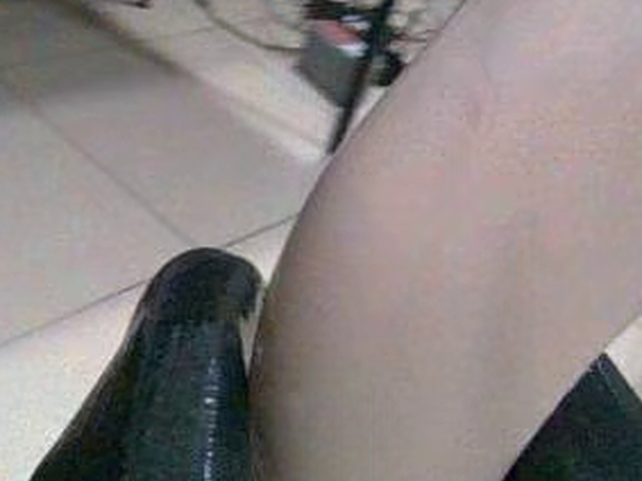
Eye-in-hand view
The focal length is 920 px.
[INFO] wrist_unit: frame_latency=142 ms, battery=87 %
1. For this image, determine the depth of the surface at (173, 366). (in cm) Just the number.
6.6
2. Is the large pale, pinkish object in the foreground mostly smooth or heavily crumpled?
The large pale object is mostly smooth.
3. More than 4 cm between the camera and the surface at (615, 327)? True or false?
true
4. How far away does the spot at (602, 121) sit from the point where this was shot? (in cm) Just the number.
5.7
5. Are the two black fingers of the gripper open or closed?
Open
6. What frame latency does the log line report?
The log line reports a frame latency of 142 ms.
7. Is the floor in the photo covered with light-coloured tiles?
Yes
8. Please report the distance between the lens and the surface at (373, 454). (in cm) Just the number.
6.4
